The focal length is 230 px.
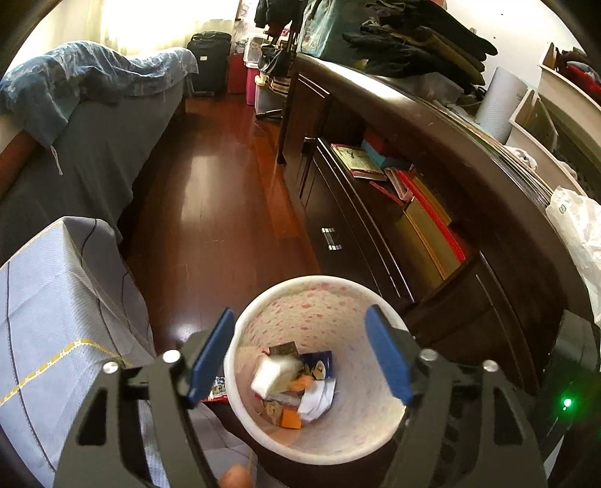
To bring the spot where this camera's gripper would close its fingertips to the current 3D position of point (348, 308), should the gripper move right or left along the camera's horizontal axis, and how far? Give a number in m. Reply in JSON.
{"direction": "right", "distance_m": 0.065}

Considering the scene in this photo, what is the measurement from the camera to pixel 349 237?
564 mm

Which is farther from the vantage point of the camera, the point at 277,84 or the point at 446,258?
the point at 277,84

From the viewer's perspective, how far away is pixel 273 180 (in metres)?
1.121

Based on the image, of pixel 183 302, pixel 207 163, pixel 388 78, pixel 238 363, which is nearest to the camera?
pixel 238 363

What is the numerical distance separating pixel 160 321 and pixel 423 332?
2.222 ft

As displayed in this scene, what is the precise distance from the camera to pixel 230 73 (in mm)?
1750

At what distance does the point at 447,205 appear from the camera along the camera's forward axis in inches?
11.16

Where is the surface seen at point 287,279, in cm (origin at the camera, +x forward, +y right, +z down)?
(78.0, -4.8, 10.1)

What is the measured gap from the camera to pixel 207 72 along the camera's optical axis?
1632mm

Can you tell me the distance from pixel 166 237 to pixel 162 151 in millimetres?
702

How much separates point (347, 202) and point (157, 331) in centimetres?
64.8

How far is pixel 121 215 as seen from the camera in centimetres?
64.2

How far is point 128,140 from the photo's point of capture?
1.848ft

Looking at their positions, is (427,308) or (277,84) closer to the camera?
(427,308)

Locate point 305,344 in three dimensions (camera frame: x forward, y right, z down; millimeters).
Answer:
(433, 8, 188)

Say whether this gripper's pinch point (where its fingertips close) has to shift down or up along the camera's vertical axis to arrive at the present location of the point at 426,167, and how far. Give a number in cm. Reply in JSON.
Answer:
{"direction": "up", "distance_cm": 16.2}

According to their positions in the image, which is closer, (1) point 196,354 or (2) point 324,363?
(1) point 196,354

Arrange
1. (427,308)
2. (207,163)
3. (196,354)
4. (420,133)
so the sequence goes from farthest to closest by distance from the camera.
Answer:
(207,163), (427,308), (420,133), (196,354)

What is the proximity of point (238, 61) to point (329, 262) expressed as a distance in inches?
89.53

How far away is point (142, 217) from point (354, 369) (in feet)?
3.050

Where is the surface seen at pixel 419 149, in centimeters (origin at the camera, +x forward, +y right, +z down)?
(31.4, 18.9, -16.1)

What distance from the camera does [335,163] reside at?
0.609m

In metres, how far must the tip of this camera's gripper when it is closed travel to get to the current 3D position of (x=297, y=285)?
0.135

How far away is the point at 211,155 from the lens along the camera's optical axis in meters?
1.165

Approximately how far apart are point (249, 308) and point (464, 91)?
0.657 metres

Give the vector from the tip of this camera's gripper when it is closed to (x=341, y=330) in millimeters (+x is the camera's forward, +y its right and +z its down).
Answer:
(222, 63, 95)
